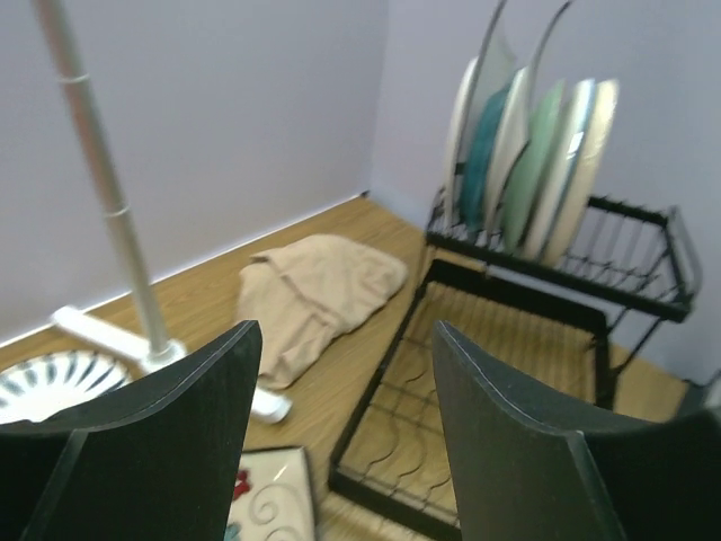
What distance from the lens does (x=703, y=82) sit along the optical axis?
1.869ft

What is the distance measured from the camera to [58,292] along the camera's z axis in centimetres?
62.9

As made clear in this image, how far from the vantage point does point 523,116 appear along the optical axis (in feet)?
1.301

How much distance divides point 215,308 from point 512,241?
1.531 ft

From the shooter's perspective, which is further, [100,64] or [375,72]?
[375,72]

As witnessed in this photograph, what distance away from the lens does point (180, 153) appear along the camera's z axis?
66.0 centimetres

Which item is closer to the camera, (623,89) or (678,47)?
(678,47)

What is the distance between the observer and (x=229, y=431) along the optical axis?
0.115m

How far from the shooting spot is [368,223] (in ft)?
3.038

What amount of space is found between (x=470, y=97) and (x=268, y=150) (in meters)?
0.456

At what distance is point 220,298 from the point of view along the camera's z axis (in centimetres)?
71.4

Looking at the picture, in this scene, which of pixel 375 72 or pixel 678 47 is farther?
pixel 375 72

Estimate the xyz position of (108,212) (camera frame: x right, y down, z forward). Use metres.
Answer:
(-0.246, -0.061, 0.422)

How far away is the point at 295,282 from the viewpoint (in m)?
0.695

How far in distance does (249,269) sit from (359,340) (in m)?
0.207

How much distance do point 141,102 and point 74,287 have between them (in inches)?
11.31

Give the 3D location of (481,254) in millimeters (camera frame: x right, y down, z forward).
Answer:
(121, -22, 453)

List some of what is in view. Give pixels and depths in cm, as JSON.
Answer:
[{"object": "plates", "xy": [541, 147], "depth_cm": 40.0}]
